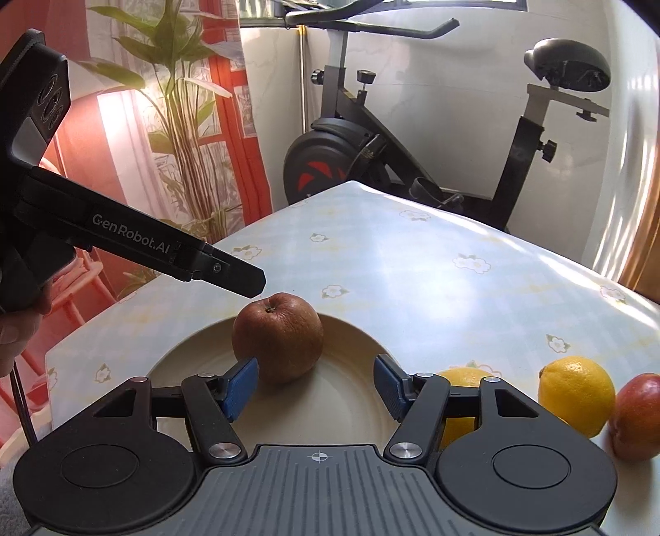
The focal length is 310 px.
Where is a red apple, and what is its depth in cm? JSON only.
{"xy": [278, 330], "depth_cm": 19.7}
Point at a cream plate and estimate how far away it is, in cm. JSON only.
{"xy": [333, 404], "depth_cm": 20.7}
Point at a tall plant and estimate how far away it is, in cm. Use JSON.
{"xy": [193, 198], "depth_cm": 69.3}
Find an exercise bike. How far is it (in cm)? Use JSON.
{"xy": [347, 144], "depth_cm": 86.9}
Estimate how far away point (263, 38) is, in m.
0.899
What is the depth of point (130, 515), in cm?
3.5
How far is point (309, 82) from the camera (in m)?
1.093
